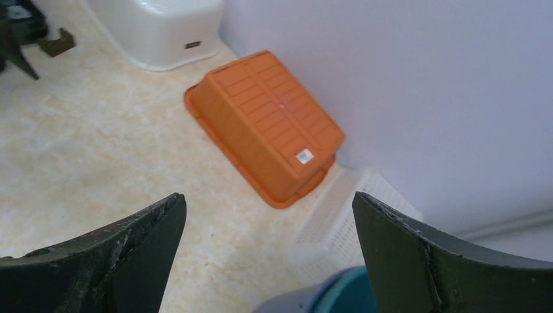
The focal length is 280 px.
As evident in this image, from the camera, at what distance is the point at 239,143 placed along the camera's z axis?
25.07 inches

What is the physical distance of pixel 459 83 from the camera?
54.9cm

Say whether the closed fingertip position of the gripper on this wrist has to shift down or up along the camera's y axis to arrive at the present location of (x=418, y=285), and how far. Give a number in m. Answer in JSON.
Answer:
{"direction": "down", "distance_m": 0.017}

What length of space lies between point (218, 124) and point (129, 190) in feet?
0.761

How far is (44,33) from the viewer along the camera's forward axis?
571mm

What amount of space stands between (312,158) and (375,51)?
272mm

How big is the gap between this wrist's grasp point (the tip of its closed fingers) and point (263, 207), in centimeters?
50.4

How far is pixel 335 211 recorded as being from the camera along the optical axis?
63.0 cm

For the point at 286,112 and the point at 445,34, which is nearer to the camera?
the point at 445,34

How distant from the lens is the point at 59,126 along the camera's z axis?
53.3 centimetres

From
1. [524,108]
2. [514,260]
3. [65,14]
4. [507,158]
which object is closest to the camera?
[514,260]

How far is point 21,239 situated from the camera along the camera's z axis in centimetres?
43.6

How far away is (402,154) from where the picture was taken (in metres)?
0.695

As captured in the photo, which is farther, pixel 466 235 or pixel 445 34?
pixel 466 235

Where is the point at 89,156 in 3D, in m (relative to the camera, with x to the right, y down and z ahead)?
(-0.356, -0.003, 0.532)

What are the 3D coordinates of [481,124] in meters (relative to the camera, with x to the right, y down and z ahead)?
(0.412, -0.069, 0.560)

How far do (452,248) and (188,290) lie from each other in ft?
1.712

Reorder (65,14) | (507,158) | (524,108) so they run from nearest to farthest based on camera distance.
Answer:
(524,108) → (507,158) → (65,14)

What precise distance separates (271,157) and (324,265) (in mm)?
244

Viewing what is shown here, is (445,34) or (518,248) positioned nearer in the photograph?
(445,34)

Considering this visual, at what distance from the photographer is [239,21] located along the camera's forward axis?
788 mm

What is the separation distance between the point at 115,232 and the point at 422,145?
68.9 centimetres

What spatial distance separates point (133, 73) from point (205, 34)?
0.201 m

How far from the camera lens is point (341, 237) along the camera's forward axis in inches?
22.72

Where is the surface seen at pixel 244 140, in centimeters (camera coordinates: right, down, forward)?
(-7.0, -4.0, 62.4)

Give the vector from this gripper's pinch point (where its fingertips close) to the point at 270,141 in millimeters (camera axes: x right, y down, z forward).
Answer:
(-10, -57, 456)

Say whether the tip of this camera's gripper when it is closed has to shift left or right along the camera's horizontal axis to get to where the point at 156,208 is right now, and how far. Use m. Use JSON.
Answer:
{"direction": "left", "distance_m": 0.044}
